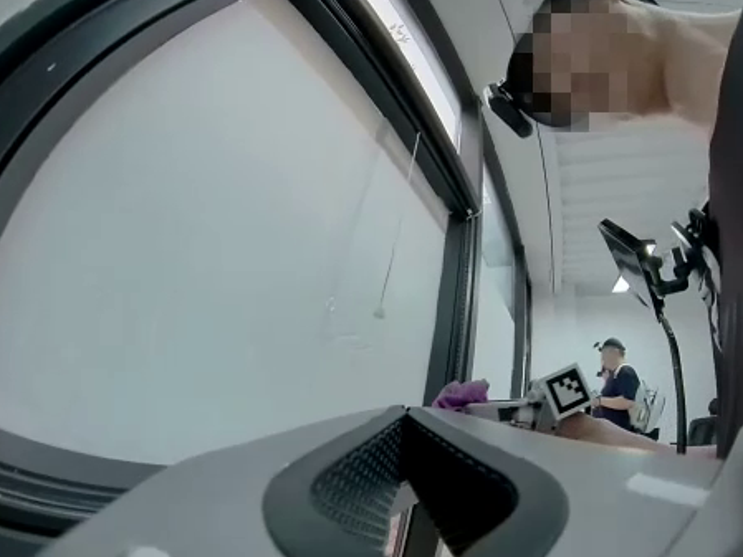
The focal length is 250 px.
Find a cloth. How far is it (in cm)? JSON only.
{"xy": [459, 397], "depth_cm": 39.2}
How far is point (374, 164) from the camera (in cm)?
50.0
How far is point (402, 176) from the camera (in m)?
0.590
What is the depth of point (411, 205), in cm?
62.5
